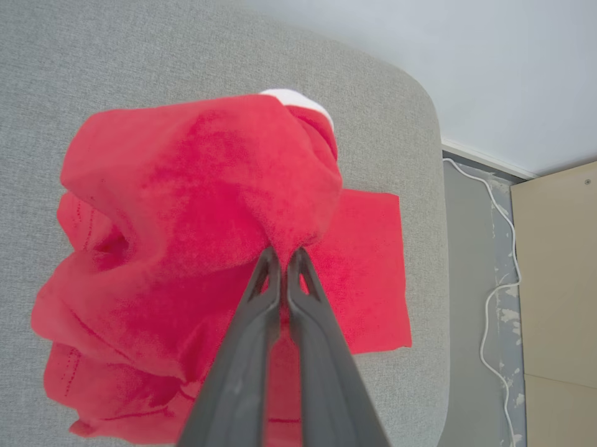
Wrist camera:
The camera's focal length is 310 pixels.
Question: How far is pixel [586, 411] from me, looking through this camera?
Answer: 74.8 centimetres.

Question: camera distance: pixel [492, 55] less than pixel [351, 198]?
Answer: No.

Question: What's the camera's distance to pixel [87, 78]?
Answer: 22.8 centimetres.

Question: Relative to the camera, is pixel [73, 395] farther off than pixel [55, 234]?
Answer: No.

